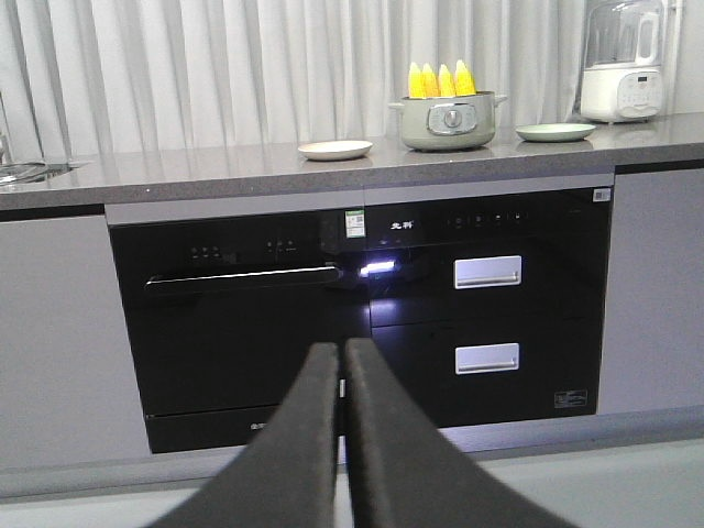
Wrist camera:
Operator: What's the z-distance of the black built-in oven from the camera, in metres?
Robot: approximately 1.363m
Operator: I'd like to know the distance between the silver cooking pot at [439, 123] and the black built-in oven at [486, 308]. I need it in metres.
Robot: approximately 0.473m
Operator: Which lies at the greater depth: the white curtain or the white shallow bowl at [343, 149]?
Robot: the white curtain
